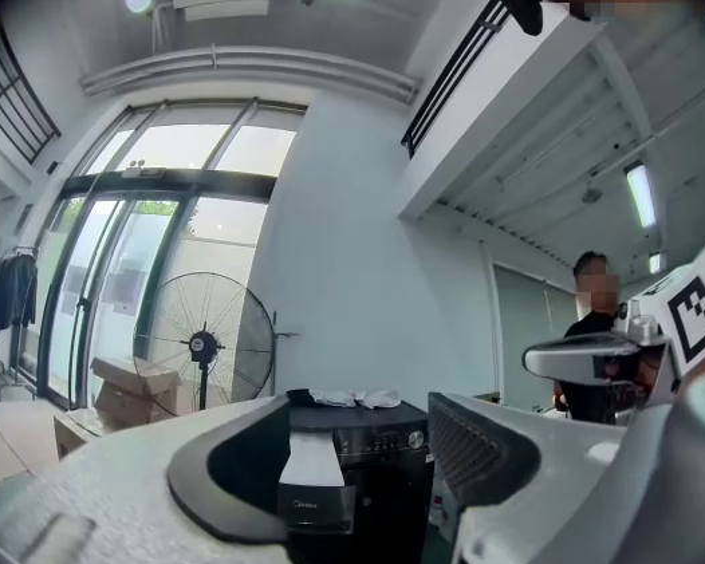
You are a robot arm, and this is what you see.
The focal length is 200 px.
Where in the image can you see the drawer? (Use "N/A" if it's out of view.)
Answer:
310,478
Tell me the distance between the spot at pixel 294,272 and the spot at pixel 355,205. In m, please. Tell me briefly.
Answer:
0.85 m
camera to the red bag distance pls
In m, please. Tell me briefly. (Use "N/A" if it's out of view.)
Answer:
N/A
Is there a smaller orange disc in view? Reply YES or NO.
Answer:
NO.
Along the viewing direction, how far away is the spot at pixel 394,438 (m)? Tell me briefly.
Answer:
It's about 0.57 m away.
